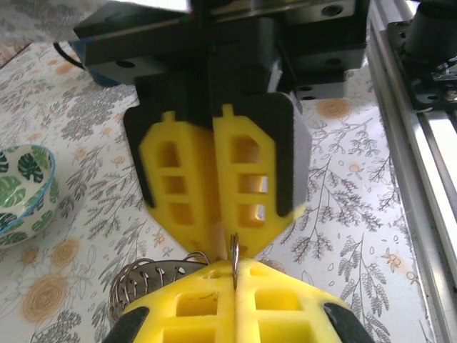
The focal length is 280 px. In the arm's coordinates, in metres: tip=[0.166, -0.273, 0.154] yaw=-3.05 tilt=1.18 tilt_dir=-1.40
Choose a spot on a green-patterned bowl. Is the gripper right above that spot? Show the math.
Green-patterned bowl: at (25, 189)
Going straight down, the gripper lands: below the image
Gap right in the image: about -0.264 m
Gap up in the image: about 0.159 m
Image right, in the arm's axes = (cos(yaw), sin(yaw)) = (cos(-3.05), sin(-3.05)) = (-0.996, -0.091)
Image up, in the arm's axes = (-sin(yaw), cos(yaw)) = (0.091, -0.996)
Move = gap right * image right + gap up * image up = -0.264 * (-0.996, -0.091) + 0.159 * (0.091, -0.996) = (0.277, -0.134) m
Target = tip + move = (0.166, -0.273) + (0.277, -0.134) = (0.443, -0.407) m
Distance to move = sqrt(0.277^2 + (-0.134)^2) = 0.308 m
Lined up (within 0.02 m)? 0.308 >= 0.02, so no
